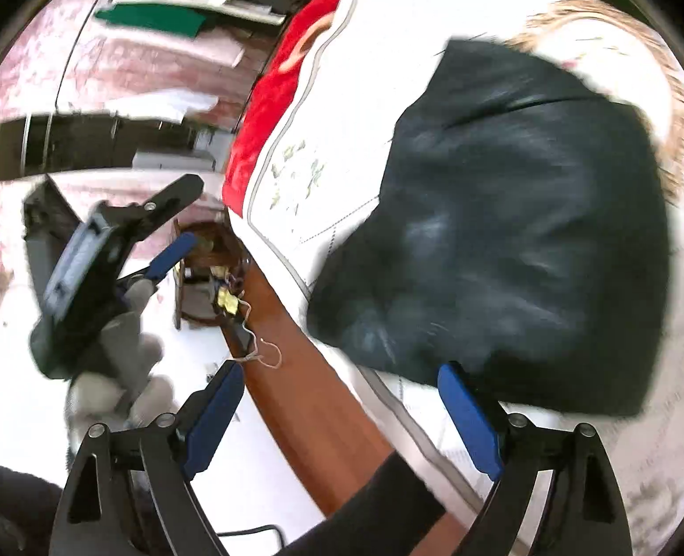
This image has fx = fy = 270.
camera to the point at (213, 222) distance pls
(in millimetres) About 1969 mm.
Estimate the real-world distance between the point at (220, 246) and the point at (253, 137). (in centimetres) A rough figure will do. roughly 158 cm
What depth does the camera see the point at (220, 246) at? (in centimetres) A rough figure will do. 197 cm, roughly.
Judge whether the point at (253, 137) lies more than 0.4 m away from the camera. Yes.
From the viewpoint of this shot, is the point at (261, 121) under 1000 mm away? Yes.
